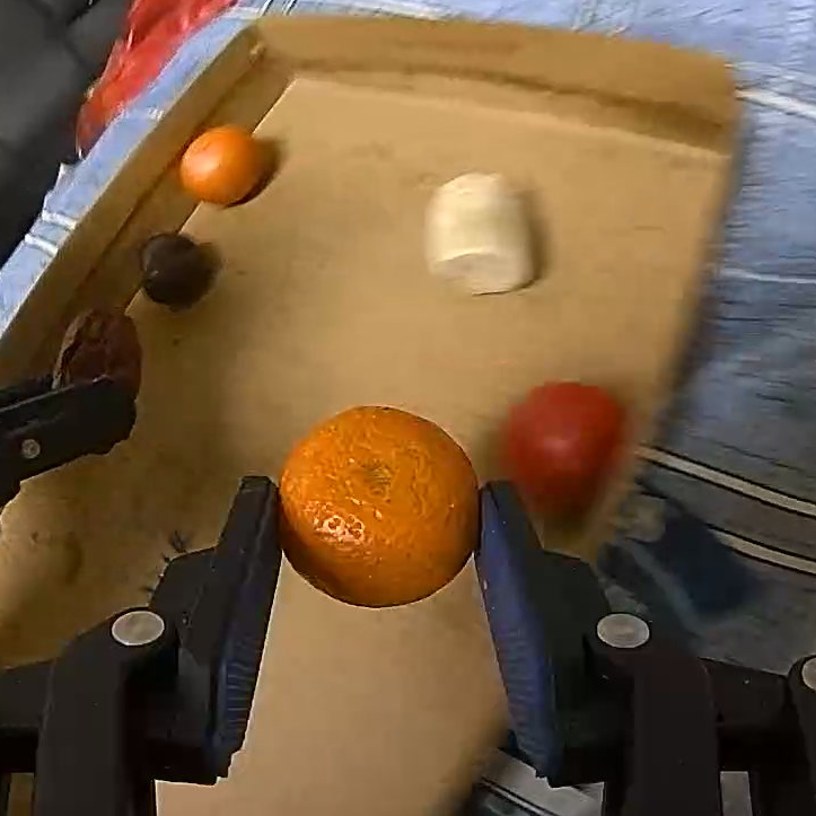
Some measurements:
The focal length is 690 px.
Q1. If someone looks at a mirrored copy of this photo, which side, left or right, should they search for the tomato at 560,441?
A1. Left

Q2. Dragging the mouse pointer from the tomato at 560,441 to the orange at 378,492 in this image, which way would it move, right or left?
A2. Left

